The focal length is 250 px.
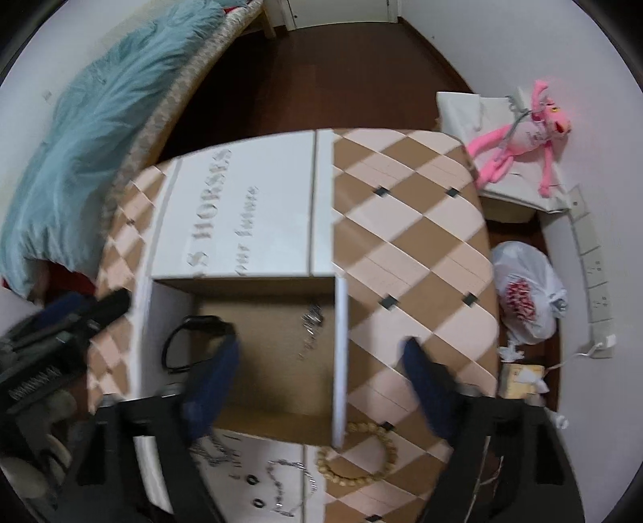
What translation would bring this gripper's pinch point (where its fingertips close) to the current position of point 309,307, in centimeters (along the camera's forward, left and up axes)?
(10.1, 1.1, 0.5)

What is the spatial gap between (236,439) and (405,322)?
8.34 inches

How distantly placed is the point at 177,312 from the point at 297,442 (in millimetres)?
175

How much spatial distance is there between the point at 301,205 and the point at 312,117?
2.857 ft

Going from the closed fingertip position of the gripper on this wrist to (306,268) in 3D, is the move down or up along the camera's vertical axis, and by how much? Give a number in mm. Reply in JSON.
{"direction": "up", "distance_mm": 42}

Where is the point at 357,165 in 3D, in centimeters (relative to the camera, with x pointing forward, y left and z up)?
(27.0, -4.4, 12.6)

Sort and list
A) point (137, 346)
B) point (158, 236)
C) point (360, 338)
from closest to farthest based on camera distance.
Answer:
point (360, 338)
point (137, 346)
point (158, 236)

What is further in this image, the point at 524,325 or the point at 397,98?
the point at 397,98

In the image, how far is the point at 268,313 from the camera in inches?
9.32

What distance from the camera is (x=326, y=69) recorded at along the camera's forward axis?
39.90 inches

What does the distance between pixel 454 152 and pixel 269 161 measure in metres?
0.241

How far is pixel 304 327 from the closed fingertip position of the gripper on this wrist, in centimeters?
10.1

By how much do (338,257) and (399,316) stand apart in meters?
0.082

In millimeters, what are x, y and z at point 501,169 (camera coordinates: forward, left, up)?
(487, -487, 278)

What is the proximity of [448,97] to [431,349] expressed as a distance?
0.817 m

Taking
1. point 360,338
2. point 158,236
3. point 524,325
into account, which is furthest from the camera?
point 524,325

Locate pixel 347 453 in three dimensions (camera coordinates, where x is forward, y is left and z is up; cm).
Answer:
(19.0, -2.6, -17.1)

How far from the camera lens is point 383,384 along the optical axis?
0.204 m

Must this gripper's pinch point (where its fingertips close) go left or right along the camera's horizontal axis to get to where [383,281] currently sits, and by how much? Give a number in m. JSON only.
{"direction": "right", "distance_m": 0.059}

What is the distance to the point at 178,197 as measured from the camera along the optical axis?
0.306m

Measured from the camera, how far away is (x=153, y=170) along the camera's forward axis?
0.342 m

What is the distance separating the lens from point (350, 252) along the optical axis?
243mm

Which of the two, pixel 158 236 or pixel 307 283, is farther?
pixel 158 236

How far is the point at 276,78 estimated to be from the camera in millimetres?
1049

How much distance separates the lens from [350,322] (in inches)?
8.86

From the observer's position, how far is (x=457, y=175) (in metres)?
0.246

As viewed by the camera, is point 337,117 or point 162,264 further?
point 337,117
